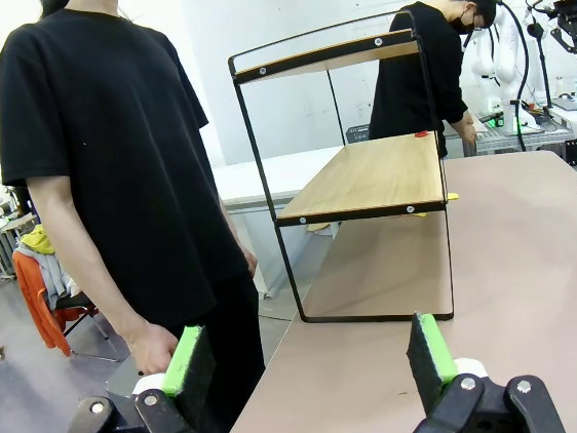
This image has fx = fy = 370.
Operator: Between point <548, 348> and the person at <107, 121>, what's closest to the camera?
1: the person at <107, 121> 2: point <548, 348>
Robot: 2: point <548, 348>
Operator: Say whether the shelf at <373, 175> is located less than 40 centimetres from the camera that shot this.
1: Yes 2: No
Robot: 2: No
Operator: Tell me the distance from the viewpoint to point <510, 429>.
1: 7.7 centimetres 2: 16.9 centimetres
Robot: 1: 7.7 centimetres
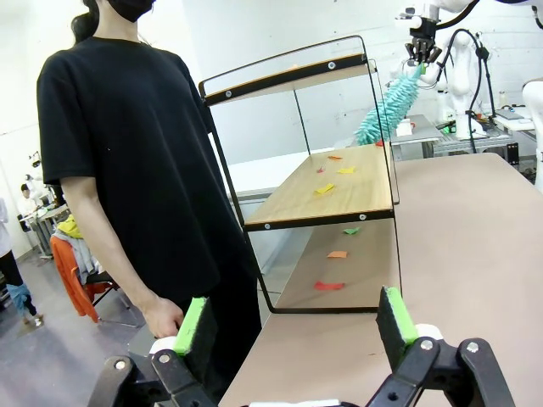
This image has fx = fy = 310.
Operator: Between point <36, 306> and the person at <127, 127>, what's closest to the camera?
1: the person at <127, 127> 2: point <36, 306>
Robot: 1: the person at <127, 127>
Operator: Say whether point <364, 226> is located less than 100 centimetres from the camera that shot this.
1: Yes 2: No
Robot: 1: Yes
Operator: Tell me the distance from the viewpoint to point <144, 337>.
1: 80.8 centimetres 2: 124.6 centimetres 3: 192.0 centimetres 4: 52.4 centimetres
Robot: 2: 124.6 centimetres
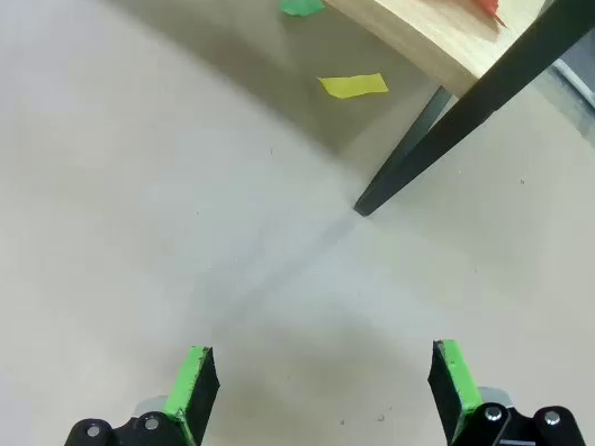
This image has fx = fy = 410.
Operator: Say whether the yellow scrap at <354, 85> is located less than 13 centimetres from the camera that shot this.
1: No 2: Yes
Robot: 1: No
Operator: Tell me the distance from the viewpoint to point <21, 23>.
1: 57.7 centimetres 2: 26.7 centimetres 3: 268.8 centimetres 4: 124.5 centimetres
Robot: 2: 26.7 centimetres
